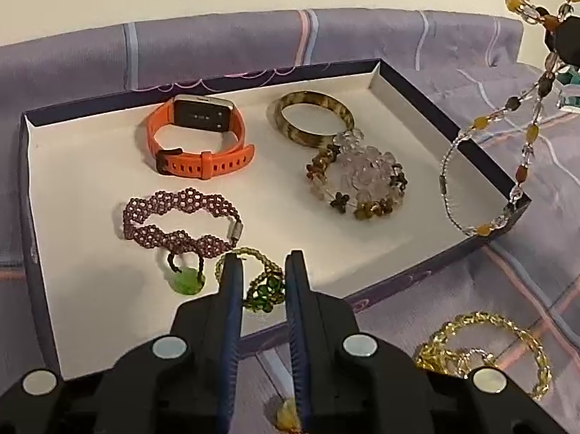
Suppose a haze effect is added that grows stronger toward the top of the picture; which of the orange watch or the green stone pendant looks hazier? The orange watch
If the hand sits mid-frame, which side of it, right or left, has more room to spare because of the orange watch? Right
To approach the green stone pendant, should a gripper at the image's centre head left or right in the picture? Left
